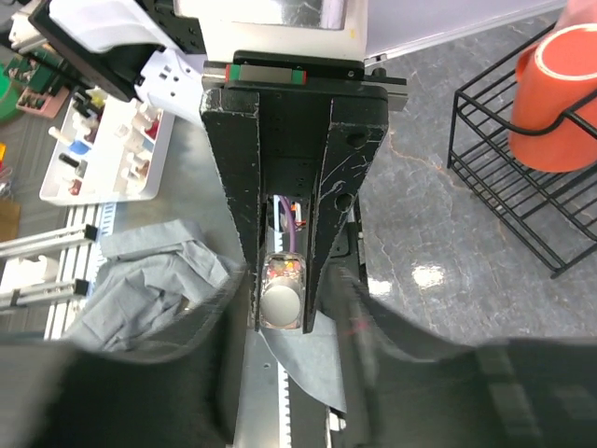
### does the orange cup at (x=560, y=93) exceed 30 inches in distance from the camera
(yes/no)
No.

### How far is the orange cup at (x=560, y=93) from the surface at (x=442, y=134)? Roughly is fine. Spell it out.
Eleven inches.

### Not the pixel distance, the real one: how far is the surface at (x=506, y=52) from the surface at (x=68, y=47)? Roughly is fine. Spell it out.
Twenty-four inches.

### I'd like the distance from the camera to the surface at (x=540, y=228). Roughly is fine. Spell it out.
Eighteen inches.

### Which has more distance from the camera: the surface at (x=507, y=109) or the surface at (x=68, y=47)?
The surface at (x=507, y=109).

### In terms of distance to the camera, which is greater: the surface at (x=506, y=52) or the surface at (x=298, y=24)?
The surface at (x=506, y=52).

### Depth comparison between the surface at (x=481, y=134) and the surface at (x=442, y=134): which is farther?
The surface at (x=442, y=134).

